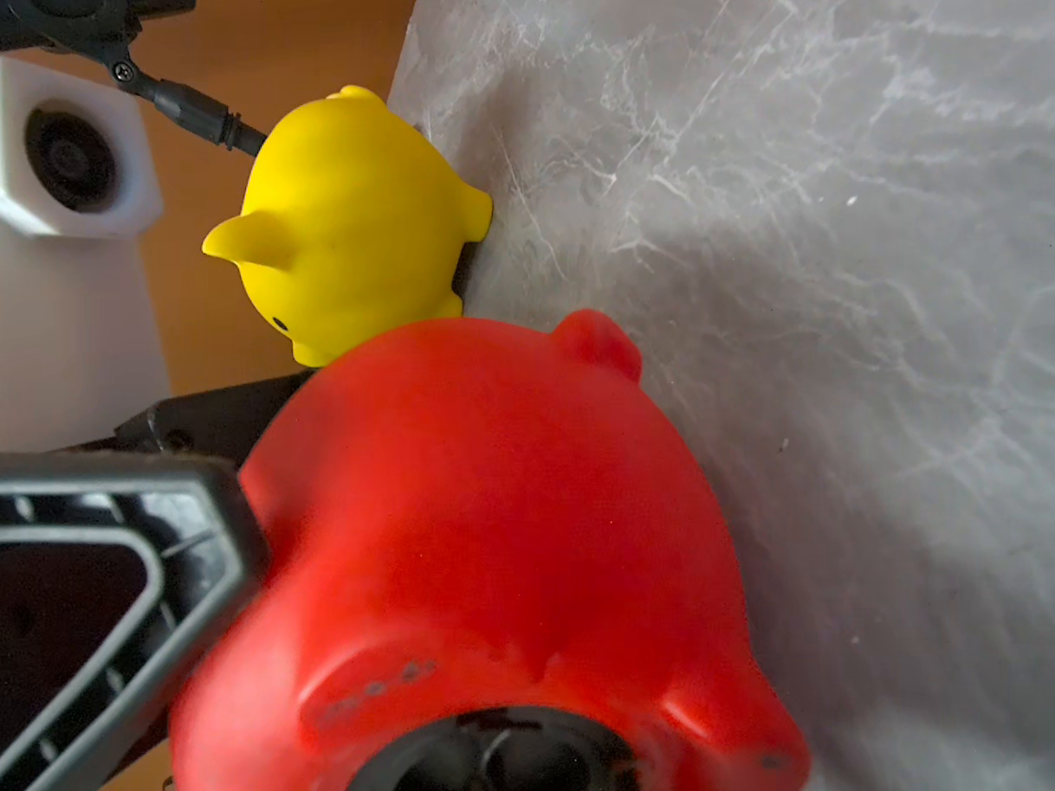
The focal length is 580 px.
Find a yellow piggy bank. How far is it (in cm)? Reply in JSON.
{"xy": [352, 230], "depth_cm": 24.7}
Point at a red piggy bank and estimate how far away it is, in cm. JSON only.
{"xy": [478, 490], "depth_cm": 7.8}
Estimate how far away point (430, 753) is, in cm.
8.4
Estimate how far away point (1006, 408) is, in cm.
9.7
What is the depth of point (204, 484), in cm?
7.3
